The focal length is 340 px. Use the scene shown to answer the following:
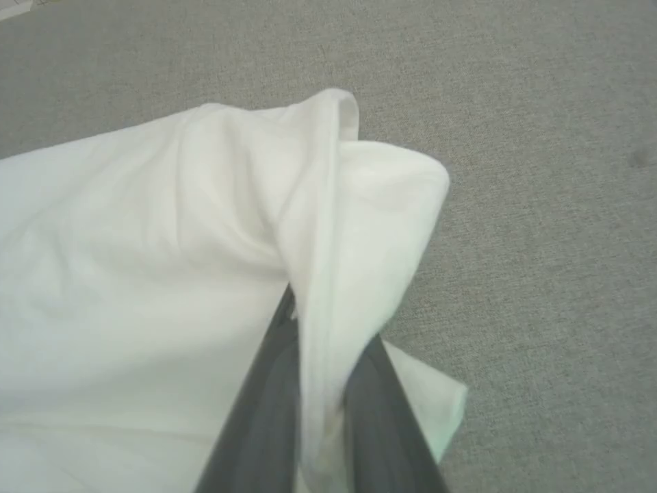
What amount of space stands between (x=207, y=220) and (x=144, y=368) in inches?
2.46

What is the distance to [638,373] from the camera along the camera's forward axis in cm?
12.8

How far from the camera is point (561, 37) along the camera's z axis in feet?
0.634

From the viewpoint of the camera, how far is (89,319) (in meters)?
0.129

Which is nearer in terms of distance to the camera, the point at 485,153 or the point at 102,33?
the point at 485,153

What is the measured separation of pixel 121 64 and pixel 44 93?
0.053m

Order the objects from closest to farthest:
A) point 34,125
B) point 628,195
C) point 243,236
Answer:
point 243,236 < point 628,195 < point 34,125

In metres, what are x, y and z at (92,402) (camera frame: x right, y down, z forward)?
(-0.095, 0.063, 0.128)

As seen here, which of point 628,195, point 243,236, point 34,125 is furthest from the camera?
point 34,125

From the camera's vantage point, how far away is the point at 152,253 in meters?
0.126

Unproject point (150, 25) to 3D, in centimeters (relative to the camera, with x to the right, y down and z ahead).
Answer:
(-12.2, -15.2, 22.0)

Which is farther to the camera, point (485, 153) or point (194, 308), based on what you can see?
point (485, 153)

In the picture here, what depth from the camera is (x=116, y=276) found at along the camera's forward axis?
131mm

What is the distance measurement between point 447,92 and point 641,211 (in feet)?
0.339

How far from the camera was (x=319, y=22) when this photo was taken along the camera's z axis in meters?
0.210

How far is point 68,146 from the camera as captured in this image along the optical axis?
17.3 cm

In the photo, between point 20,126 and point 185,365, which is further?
point 20,126

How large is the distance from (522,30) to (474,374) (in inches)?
7.64

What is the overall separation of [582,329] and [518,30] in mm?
170

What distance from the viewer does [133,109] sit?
0.189 m

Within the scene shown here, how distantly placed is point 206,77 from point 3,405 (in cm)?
19.1

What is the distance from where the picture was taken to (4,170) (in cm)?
17.2

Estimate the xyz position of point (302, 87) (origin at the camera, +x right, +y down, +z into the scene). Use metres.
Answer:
(-0.014, -0.089, 0.188)
